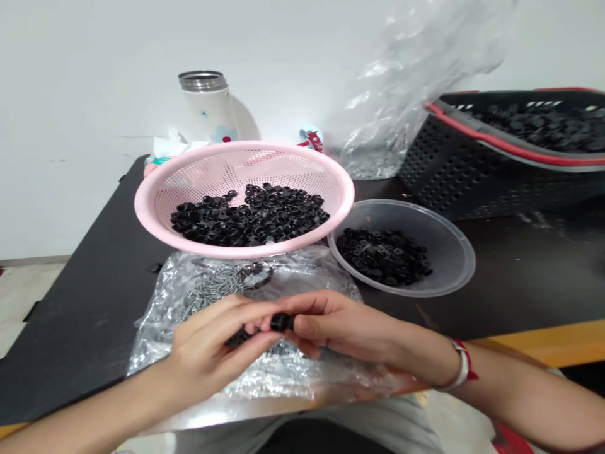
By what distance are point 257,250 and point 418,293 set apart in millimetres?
176

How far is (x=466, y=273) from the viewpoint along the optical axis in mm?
224

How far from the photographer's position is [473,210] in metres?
0.335

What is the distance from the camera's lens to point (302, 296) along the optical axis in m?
0.188

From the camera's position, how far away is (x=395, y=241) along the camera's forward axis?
0.315m

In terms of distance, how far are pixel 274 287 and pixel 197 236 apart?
0.136 meters

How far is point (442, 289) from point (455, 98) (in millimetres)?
409

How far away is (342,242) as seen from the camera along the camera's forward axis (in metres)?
0.300

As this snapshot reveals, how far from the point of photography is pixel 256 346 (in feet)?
0.499

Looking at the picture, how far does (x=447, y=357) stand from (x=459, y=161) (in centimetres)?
31.9

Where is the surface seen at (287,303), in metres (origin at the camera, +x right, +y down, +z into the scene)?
(-0.013, 0.091, 0.178)

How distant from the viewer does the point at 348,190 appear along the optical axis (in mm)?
274

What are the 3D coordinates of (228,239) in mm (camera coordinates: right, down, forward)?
(-97, 22, 259)

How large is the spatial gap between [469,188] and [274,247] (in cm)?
30.8

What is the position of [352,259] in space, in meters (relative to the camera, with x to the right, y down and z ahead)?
(0.070, 0.061, 0.284)

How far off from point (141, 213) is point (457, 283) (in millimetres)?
366

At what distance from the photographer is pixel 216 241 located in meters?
0.245

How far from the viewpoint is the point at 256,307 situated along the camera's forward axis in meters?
0.154
